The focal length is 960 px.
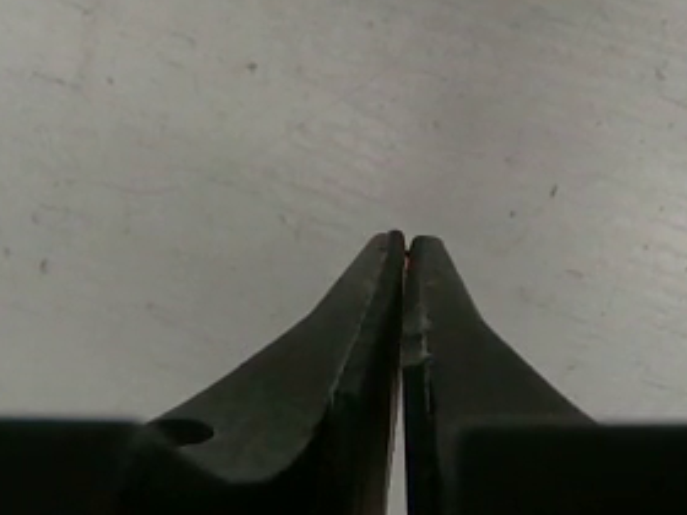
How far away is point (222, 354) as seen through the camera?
0.236m

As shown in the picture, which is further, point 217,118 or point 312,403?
point 217,118

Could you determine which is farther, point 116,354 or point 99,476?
point 116,354

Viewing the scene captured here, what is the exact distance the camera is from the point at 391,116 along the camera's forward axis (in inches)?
8.14

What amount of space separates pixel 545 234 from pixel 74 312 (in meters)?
0.114

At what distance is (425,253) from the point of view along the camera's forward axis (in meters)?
0.139

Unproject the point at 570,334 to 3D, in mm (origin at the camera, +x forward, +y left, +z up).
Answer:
(217, -52, -17)

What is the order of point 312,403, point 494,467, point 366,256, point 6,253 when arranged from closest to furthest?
point 494,467 → point 312,403 → point 366,256 → point 6,253

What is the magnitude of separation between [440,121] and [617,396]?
0.076 metres

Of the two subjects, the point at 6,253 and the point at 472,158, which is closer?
the point at 472,158

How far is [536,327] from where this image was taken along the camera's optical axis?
0.218 m

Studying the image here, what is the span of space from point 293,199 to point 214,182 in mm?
18

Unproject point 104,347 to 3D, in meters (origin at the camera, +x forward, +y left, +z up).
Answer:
(0.242, 0.057, -0.021)

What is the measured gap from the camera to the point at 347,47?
203mm

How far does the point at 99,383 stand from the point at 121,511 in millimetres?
218

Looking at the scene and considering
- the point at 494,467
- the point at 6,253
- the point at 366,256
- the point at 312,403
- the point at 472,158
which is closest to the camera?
the point at 494,467

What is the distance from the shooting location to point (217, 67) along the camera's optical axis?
0.690ft

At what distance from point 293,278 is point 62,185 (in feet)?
0.188

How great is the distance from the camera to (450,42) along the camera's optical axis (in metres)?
0.198

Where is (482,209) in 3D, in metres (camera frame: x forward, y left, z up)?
(0.210, -0.031, 0.011)

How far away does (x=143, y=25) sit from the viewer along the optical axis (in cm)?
21.0

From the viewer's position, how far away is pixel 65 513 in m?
0.035

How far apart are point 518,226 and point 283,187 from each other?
5.3cm
